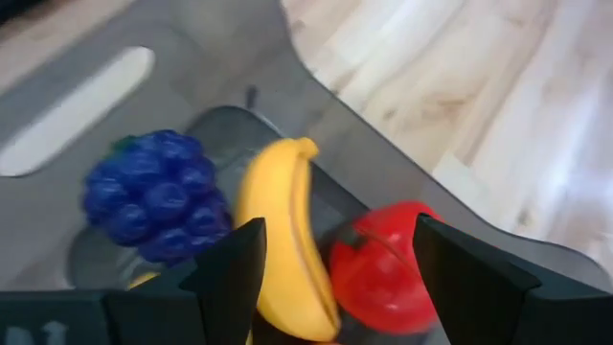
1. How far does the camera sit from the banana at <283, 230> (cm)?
Estimated at 12.8 centimeters.
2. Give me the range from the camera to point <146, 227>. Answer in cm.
10.8 centimeters or so.
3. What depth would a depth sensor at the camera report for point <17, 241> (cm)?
Somewhere near 12.7 centimeters.
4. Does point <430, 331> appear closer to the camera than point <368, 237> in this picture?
No.
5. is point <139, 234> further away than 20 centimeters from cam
No.
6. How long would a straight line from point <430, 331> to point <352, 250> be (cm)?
Around 8.8 centimeters.
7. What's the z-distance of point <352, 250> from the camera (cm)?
12.9 centimeters from the camera.
